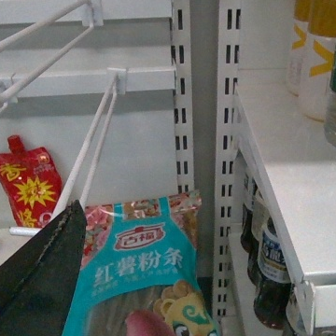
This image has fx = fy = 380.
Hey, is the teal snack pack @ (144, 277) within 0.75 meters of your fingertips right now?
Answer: yes
